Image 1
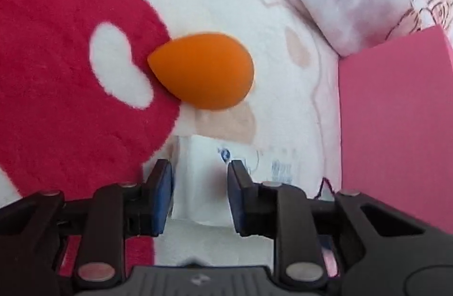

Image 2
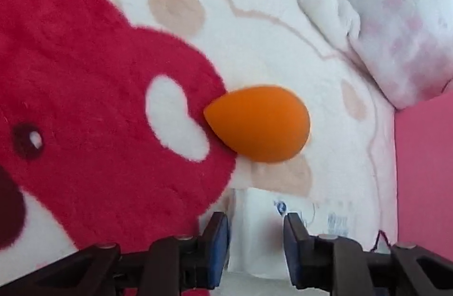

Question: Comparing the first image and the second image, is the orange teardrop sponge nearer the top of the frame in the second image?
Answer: No.

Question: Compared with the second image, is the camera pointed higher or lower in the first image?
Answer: Lower.

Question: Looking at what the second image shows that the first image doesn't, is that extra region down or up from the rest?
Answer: Up.

